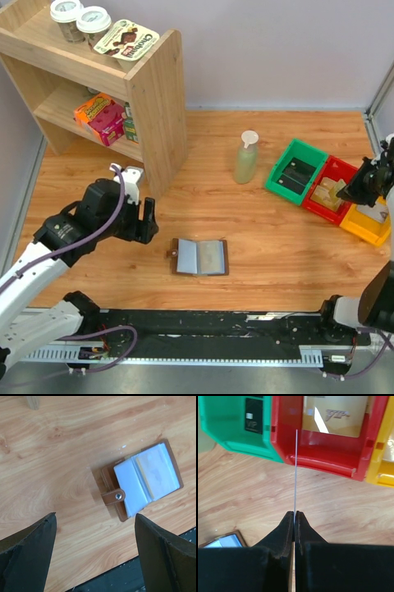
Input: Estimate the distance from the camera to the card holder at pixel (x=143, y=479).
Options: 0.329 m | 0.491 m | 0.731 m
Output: 0.329 m
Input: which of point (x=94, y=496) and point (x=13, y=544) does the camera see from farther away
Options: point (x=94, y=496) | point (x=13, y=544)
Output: point (x=94, y=496)
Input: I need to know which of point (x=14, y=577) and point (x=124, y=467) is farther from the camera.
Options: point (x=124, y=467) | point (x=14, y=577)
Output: point (x=124, y=467)
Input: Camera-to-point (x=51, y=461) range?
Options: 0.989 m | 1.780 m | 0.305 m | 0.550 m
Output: 0.305 m
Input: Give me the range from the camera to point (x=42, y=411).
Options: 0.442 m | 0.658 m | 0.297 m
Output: 0.297 m
